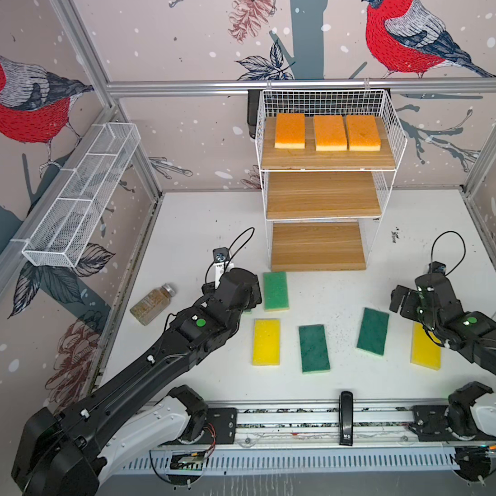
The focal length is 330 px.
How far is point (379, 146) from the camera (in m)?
0.731
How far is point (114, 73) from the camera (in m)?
0.934
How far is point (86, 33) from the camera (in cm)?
83.7
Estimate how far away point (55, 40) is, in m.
0.784
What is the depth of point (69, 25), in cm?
80.3
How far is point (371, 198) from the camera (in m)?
0.866
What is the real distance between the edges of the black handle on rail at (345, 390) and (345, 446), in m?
0.105
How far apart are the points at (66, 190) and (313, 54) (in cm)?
71.3
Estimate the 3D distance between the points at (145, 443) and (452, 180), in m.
1.207
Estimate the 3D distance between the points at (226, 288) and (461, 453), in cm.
63.7
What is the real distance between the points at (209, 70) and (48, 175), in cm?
48.9
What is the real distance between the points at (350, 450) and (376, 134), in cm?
69.8
